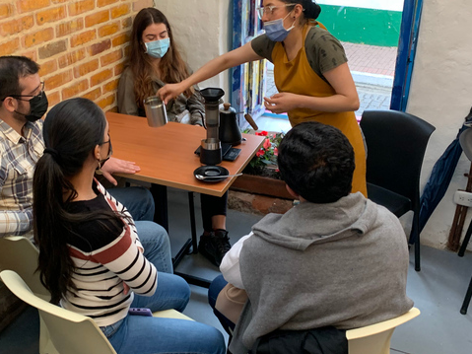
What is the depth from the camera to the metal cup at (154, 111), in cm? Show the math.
Edges: (155, 95), (155, 127)
True size across the line of sight ≈ 16.0 cm
Size in pixels = 127 - 95 = 32 px
Focal length ≈ 510 px
Depth = focal length × true size / size in pixels = 510 × 16.0 / 32 = 255.0 cm
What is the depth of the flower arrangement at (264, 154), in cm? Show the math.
Edges: (267, 131), (261, 175)
True size across the line of sight ≈ 30.0 cm
Size in pixels = √((267 - 261)² + (175 - 131)²) = 44 px
Depth = focal length × true size / size in pixels = 510 × 30.0 / 44 = 347.7 cm
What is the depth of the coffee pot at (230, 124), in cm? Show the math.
Edges: (229, 103), (229, 144)
True size across the line of sight ≈ 20.1 cm
Size in pixels = 144 - 103 = 41 px
Depth = focal length × true size / size in pixels = 510 × 20.1 / 41 = 250.0 cm
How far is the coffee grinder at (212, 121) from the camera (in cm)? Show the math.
Edges: (211, 87), (210, 166)
True size across the line of sight ≈ 35.7 cm
Size in pixels = √((211 - 210)² + (166 - 87)²) = 79 px
Depth = focal length × true size / size in pixels = 510 × 35.7 / 79 = 230.5 cm
